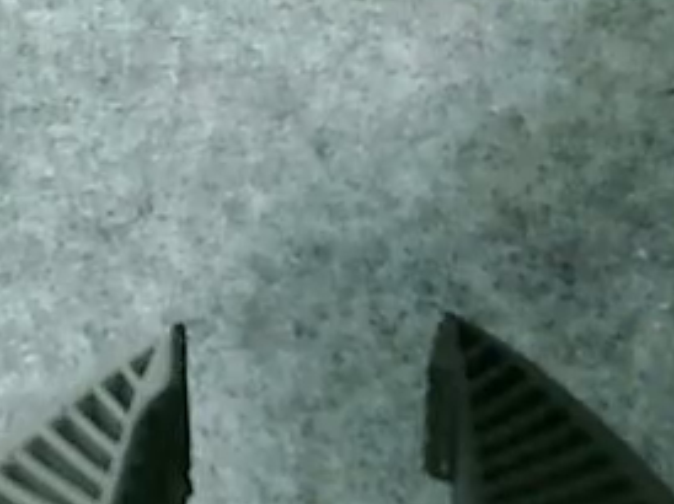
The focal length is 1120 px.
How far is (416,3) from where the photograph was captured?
0.140m

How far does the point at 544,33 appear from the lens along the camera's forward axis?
140 millimetres

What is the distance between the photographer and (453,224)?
14.3cm

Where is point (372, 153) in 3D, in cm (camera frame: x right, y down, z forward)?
(0.5, -1.3, 14.2)

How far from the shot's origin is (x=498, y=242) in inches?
5.64

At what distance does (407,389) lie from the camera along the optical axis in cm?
14.6

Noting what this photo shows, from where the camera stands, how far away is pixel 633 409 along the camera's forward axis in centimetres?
14.5

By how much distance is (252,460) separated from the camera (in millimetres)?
148

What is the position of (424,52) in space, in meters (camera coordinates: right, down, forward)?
(0.011, -0.025, 0.140)

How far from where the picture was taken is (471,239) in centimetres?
14.3

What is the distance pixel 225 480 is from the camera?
0.485ft

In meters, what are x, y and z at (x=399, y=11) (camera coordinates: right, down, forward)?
(0.008, -0.030, 0.140)
